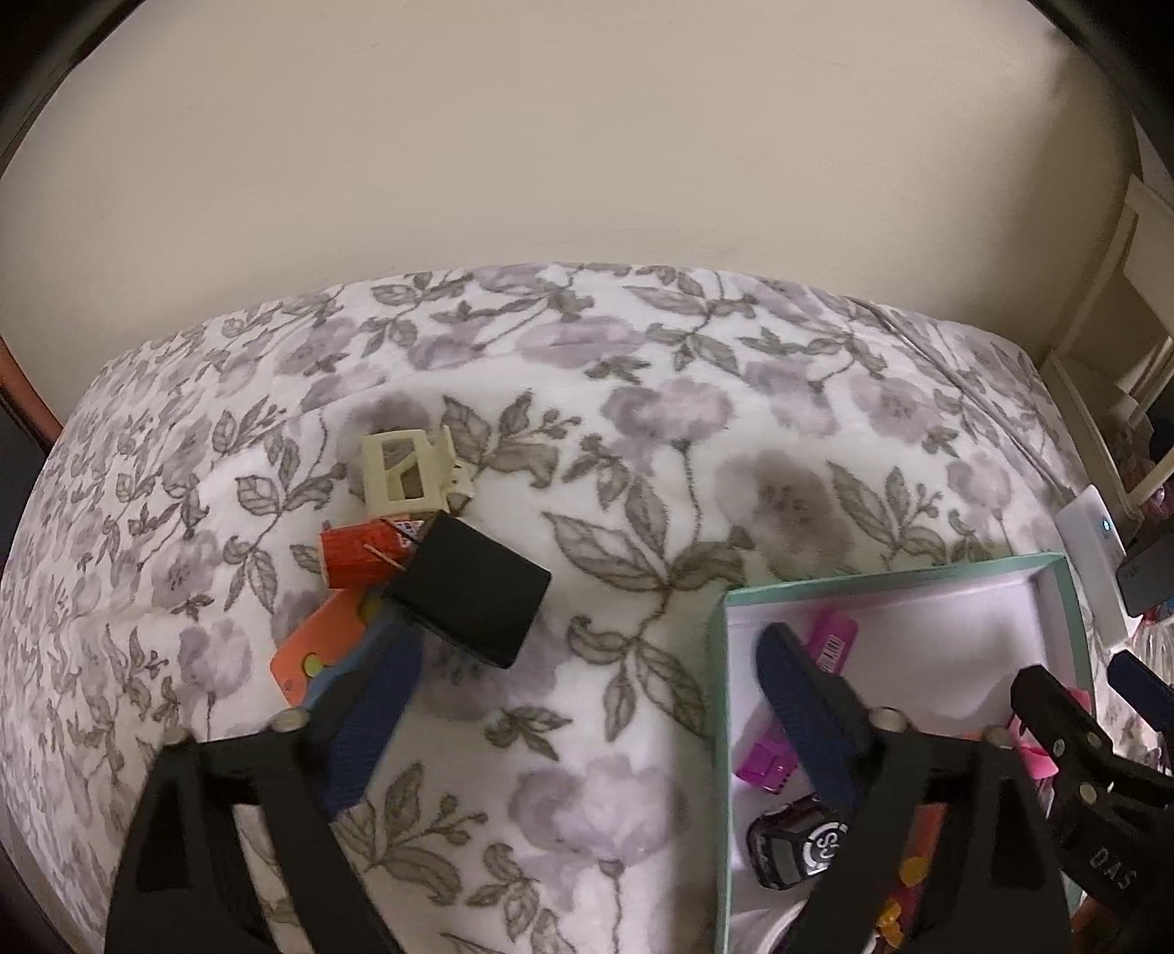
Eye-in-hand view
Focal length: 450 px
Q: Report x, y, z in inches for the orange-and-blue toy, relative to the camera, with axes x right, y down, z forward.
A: -4.2, 2.3, 6.2
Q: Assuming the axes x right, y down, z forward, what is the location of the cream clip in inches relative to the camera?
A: -3.2, -0.5, 7.6
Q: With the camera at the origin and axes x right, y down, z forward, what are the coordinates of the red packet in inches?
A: -3.3, 0.9, 6.1
